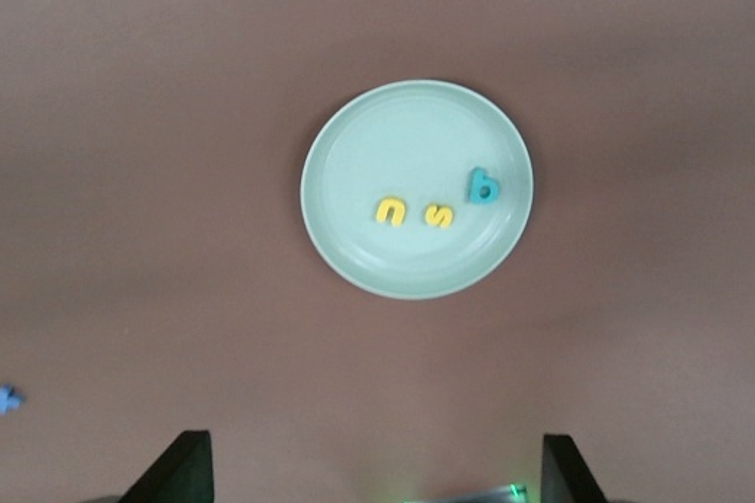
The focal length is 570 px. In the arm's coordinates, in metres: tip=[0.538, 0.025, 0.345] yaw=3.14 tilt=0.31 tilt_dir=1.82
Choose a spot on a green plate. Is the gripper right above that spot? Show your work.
Green plate: at (387, 131)
Where the gripper would land: (368, 148)
Gap right in the picture ≈ 0.017 m
Gap up in the picture ≈ 0.014 m
Picture right, in the arm's axes = (cos(yaw), sin(yaw)) = (cos(3.14), sin(3.14)) = (-1.000, 0.002)
Picture up, in the arm's axes = (-sin(yaw), cos(yaw)) = (-0.002, -1.000)
Move = gap right * picture right + gap up * picture up = 0.017 * (-1.000, 0.002) + 0.014 * (-0.002, -1.000) = (-0.017, -0.014) m
Target = tip + move = (0.538, 0.025) + (-0.017, -0.014) = (0.521, 0.011) m
Distance to move = sqrt((-0.017)^2 + (-0.014)^2) = 0.022 m
Lined up (within 0.02 m)? 0.022 >= 0.02, so no
